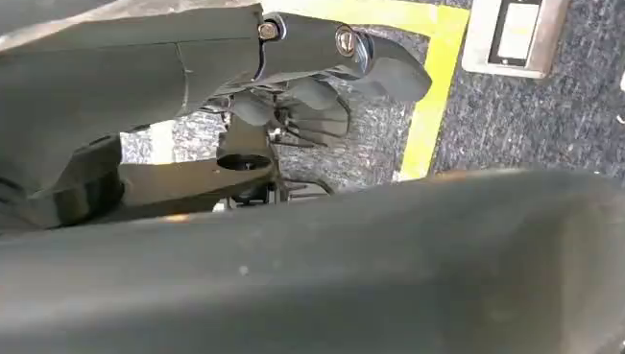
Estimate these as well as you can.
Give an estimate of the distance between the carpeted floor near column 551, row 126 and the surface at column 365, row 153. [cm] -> 25.5 centimetres
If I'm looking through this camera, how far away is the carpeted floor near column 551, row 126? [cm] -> 54.0 centimetres
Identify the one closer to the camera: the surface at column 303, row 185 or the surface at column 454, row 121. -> the surface at column 454, row 121
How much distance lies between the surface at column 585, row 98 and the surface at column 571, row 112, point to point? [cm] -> 2.2 centimetres
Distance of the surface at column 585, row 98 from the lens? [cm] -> 51.8 centimetres
